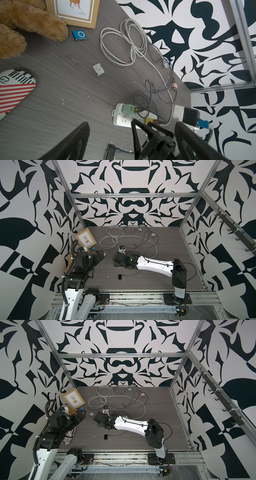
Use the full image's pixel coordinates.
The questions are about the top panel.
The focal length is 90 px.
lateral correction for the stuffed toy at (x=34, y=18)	9 inches to the left
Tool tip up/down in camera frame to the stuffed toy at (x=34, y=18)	Up
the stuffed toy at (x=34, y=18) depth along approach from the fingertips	7 inches
